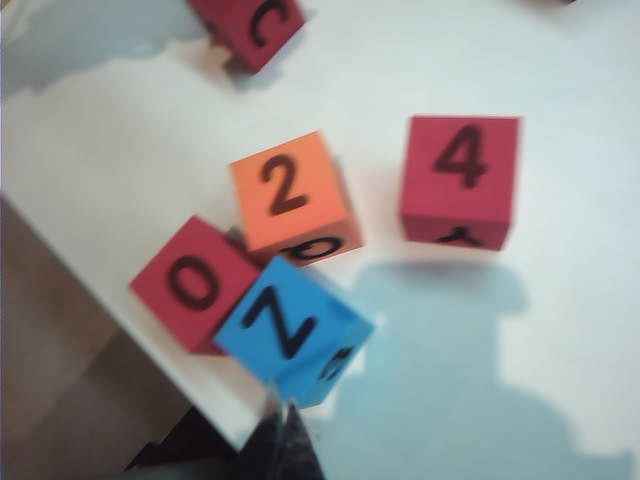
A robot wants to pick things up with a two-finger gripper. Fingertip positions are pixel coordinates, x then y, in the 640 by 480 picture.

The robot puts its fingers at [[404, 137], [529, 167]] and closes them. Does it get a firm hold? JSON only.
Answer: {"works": true}

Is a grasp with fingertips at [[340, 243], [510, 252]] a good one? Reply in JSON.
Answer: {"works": false, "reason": "blocked"}

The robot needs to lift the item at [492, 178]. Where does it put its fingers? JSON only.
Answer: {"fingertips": [[387, 186], [534, 195]]}

